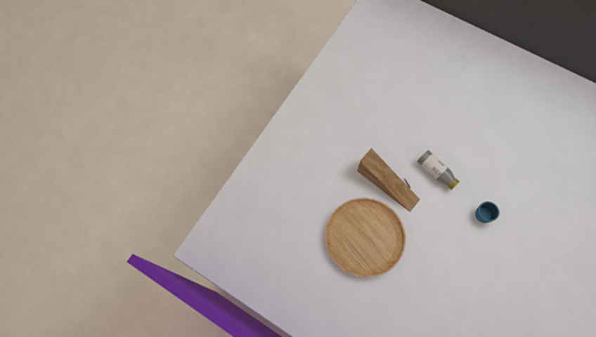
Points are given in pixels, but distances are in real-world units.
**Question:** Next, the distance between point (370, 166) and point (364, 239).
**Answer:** Approx. 7.2 inches.

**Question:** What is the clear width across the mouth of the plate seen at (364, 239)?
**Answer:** Approx. 7.4 inches.

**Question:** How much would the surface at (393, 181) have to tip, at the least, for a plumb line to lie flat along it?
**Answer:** Approx. 65°.

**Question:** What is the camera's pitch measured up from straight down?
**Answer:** Approx. 20°.

